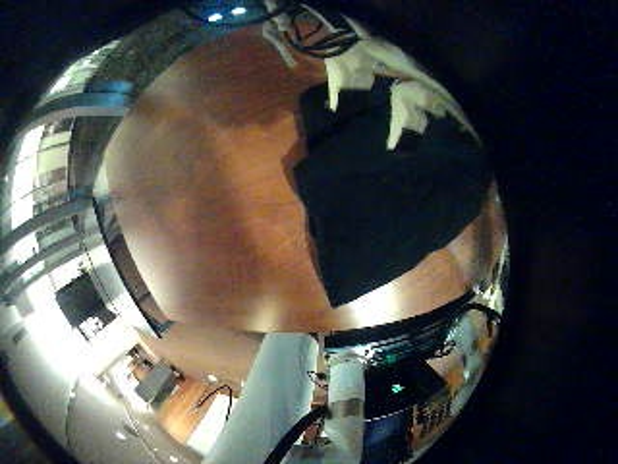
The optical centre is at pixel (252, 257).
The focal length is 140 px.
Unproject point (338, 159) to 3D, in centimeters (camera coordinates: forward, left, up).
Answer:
(10.9, -8.4, 9.5)

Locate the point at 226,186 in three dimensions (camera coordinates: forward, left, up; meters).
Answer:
(0.181, 0.033, 0.095)

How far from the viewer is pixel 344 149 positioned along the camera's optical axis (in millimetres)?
101

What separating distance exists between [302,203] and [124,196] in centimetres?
40.9

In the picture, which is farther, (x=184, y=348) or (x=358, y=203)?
(x=184, y=348)

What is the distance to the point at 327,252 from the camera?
5.83 inches

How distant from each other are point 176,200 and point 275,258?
0.189 metres

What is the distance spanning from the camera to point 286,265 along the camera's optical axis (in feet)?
0.647

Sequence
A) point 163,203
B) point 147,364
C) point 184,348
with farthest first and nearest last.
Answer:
point 147,364, point 184,348, point 163,203

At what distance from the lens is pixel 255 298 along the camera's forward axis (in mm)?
242

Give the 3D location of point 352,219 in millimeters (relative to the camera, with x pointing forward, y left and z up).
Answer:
(134, -109, 41)

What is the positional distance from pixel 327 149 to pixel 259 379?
43.62 inches

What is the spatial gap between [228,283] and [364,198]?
0.230 metres

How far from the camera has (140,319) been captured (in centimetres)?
63.8

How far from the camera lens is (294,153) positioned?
0.453ft

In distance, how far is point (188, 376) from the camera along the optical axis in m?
3.878

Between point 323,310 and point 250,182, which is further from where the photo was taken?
point 323,310

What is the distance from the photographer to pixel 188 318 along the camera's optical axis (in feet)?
1.183

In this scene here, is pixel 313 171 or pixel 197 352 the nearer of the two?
pixel 313 171

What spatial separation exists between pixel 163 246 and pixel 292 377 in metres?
1.005

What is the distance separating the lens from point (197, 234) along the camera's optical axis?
0.231m

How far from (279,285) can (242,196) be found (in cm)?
13.8

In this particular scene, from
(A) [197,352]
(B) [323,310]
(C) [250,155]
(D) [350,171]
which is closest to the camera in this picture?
(D) [350,171]
